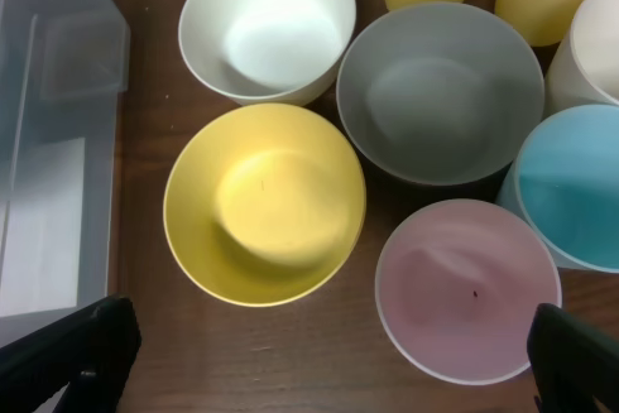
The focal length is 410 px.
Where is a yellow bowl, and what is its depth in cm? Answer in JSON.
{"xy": [264, 203], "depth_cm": 27.8}
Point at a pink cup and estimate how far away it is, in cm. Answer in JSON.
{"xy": [466, 274], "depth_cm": 24.8}
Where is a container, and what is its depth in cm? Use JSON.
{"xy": [20, 193], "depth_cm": 30.3}
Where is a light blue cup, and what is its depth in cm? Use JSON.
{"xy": [604, 190], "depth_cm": 23.1}
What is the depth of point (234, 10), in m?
0.30
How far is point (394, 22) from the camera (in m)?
0.26
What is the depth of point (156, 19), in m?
0.34
